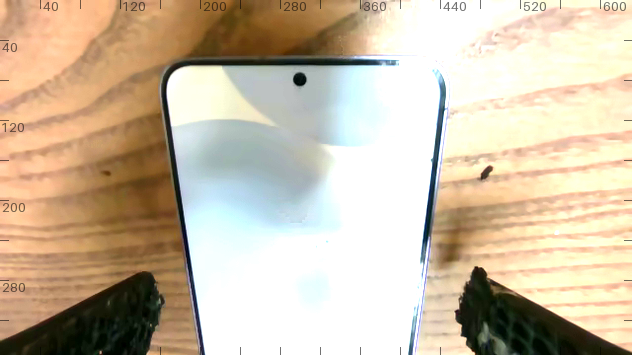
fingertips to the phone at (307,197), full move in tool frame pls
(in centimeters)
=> left: 0.2 cm, up: 2.6 cm, forward: 1.0 cm
